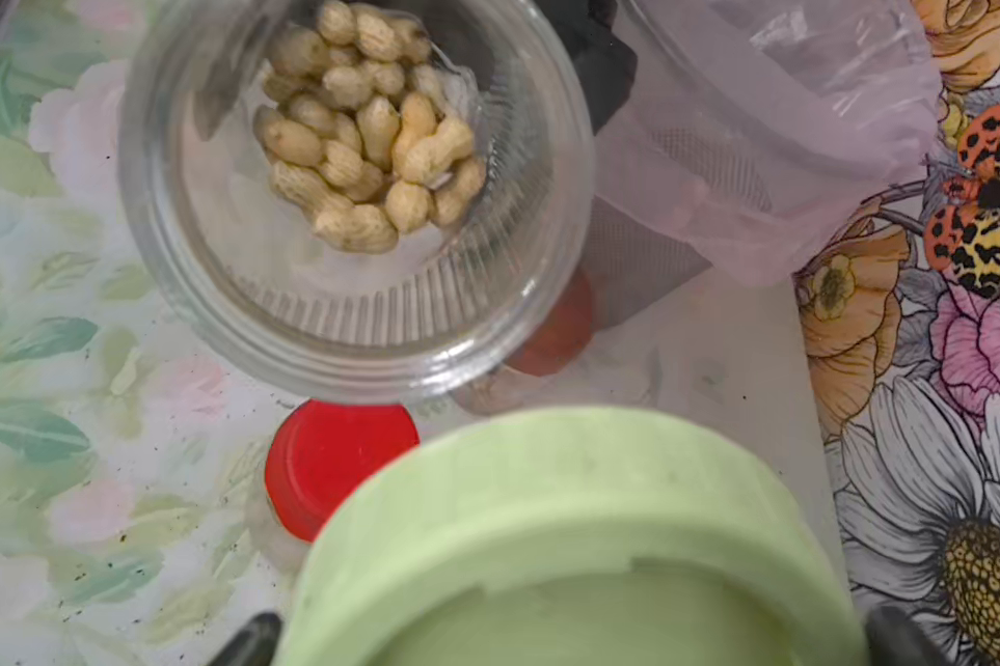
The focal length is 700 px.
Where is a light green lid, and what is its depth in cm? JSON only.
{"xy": [565, 564], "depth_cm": 7.3}
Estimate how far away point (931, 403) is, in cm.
58.7
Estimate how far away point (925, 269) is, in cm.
61.7
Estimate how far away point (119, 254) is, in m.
0.438
